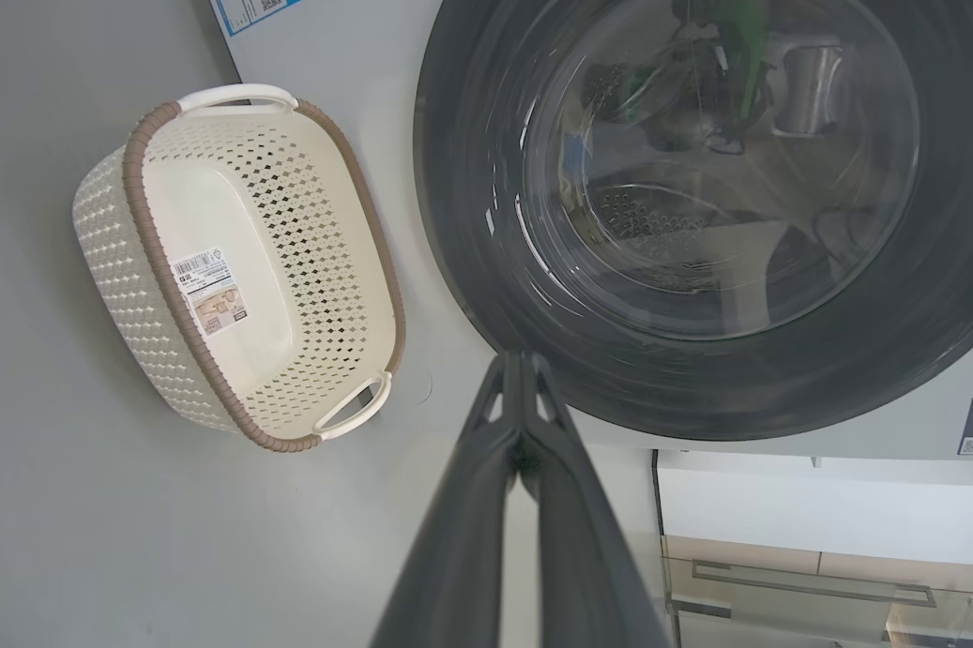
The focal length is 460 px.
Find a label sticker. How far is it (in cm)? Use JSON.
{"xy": [207, 285], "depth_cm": 46.9}
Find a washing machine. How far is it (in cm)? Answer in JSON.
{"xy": [763, 119], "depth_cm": 35.1}
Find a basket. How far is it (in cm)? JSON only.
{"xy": [224, 218], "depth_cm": 48.2}
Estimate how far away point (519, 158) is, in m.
0.42
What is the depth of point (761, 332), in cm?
40.5
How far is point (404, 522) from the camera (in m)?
0.73
